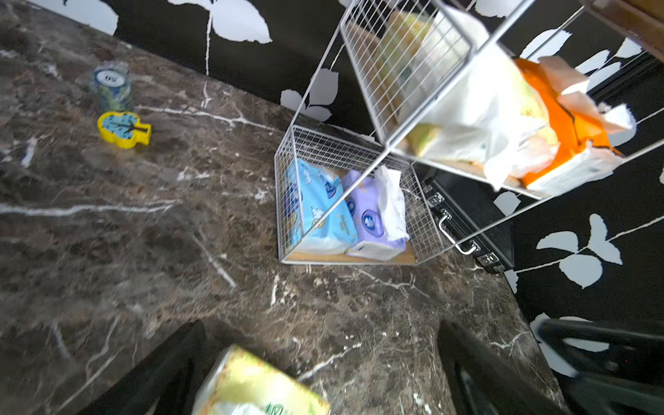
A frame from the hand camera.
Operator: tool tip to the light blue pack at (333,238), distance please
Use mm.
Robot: 236 millimeters.
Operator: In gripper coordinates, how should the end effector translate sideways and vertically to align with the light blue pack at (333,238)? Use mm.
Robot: Right: 10 millimeters, down: 105 millimeters.
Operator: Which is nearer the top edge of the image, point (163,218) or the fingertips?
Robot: Point (163,218).
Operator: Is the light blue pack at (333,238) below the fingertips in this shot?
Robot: No.
